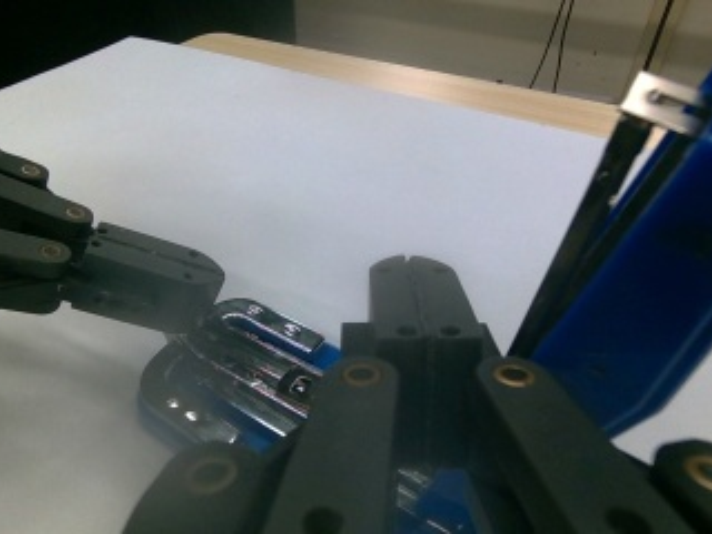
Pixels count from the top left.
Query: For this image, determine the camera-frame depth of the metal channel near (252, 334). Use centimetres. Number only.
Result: 17.1
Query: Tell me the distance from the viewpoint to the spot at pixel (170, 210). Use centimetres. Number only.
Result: 25.9
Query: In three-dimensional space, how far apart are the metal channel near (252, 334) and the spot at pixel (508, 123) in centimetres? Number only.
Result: 22.8
